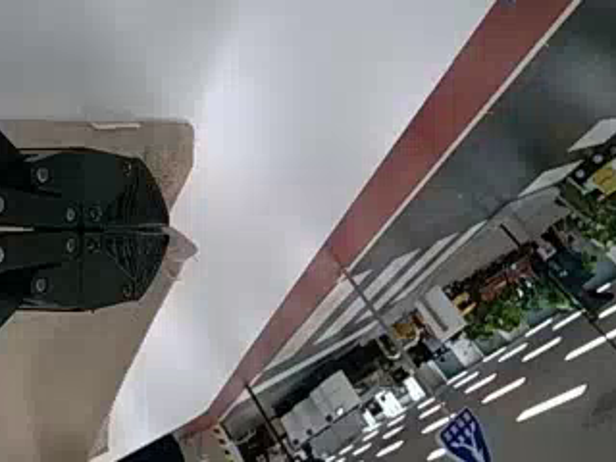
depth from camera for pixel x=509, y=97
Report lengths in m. 2.898 metres
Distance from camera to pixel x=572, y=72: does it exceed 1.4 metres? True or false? true
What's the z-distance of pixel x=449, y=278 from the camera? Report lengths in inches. 367.6 inches
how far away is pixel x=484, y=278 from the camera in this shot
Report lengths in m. 11.761 metres
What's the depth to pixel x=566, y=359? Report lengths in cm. 814.4 centimetres
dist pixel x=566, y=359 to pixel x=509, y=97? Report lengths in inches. 286.8 inches
